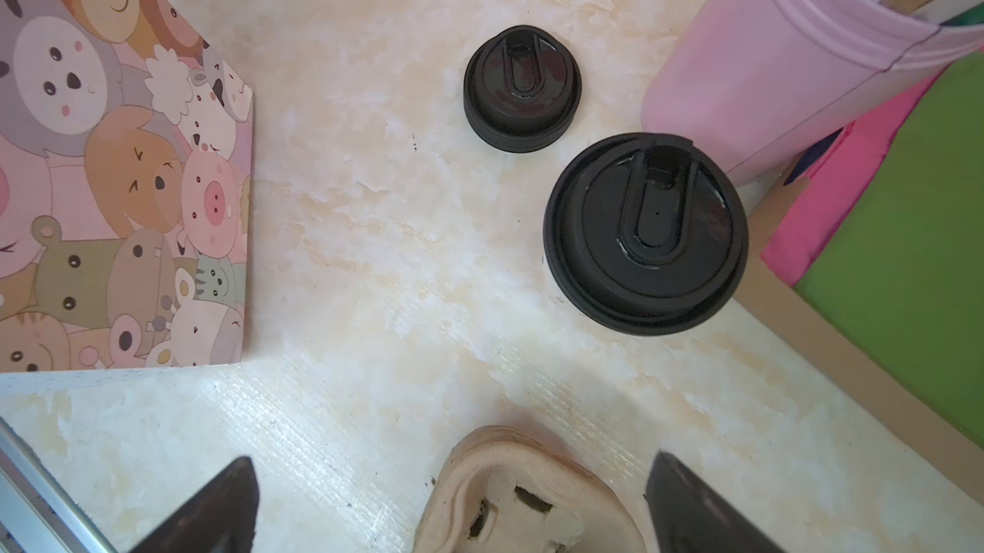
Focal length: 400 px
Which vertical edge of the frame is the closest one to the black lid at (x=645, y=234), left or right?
right

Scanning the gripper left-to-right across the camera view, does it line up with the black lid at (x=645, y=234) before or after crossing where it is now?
after

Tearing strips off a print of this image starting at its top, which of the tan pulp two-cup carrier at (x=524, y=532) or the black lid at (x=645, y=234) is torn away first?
the black lid

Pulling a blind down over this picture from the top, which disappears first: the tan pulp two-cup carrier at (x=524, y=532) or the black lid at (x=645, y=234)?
the black lid

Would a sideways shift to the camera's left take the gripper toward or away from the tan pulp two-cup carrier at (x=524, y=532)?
away from

